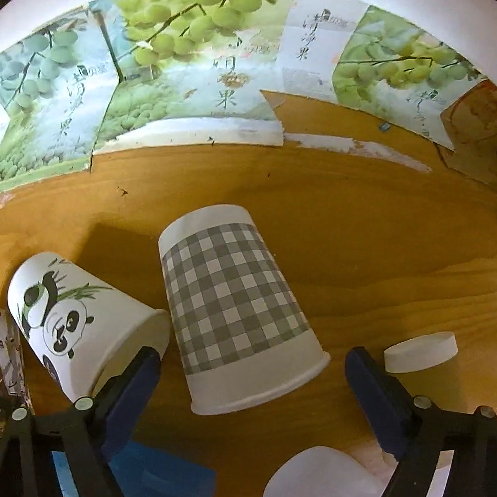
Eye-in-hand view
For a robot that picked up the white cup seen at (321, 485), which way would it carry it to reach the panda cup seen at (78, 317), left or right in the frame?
left

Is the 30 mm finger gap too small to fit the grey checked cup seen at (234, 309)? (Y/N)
Y

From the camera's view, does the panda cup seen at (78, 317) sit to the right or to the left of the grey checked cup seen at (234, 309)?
left

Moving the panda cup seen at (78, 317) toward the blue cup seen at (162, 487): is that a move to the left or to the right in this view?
right

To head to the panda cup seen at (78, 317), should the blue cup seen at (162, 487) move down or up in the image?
up

